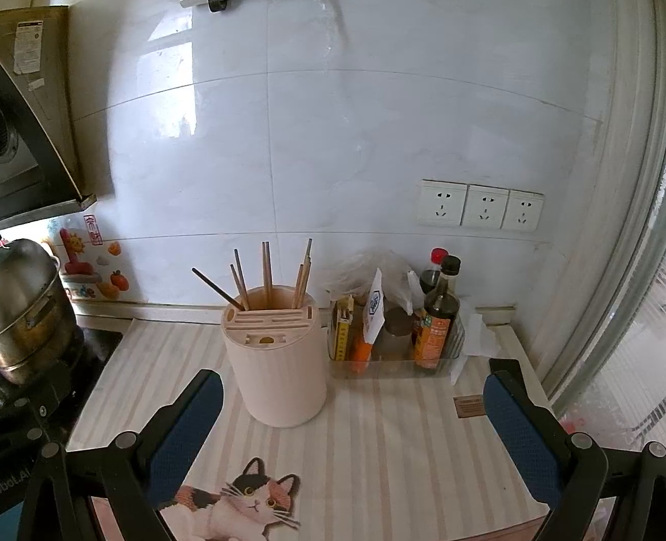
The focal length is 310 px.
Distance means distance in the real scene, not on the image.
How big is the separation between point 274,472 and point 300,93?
0.598m

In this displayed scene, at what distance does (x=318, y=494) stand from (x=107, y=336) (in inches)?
25.41

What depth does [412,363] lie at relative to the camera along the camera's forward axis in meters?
0.563

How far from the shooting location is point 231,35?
0.379 meters

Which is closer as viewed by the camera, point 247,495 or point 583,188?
point 247,495

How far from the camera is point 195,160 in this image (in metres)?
0.501

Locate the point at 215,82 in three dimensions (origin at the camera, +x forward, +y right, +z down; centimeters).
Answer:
(42.4, -19.9, -31.0)

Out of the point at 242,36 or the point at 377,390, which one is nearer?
the point at 242,36

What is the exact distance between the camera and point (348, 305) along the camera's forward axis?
1.825 ft

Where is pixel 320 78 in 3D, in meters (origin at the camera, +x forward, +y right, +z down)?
(0.425, -0.024, -0.301)

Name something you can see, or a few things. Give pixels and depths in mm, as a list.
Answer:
- holder (276, 354): 391 mm
- bottles (437, 319): 499 mm
- desk (406, 446): 449 mm

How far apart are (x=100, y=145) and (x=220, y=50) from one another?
1.030ft

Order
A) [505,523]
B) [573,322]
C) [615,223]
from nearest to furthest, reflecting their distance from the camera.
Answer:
[505,523], [615,223], [573,322]

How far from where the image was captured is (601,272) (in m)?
0.443

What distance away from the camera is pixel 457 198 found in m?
0.529

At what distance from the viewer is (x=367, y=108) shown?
451mm

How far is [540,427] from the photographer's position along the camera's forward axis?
0.217 feet

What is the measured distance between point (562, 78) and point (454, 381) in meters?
0.627
